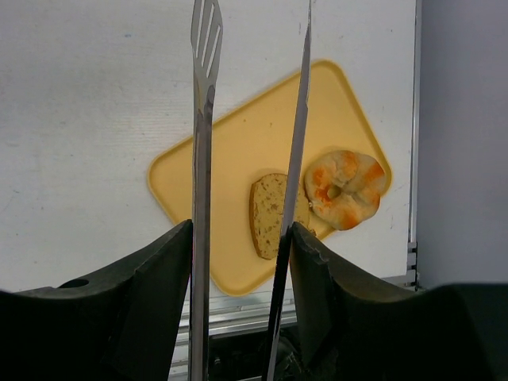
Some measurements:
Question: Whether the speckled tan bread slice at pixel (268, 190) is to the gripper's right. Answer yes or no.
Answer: Yes.

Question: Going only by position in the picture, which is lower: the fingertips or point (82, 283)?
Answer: Point (82, 283).

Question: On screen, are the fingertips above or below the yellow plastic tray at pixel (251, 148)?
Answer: Below.

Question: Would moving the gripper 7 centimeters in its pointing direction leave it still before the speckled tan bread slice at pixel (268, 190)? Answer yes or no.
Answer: Yes.

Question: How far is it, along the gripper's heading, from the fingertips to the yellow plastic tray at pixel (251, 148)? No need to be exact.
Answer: Roughly 23 centimeters.

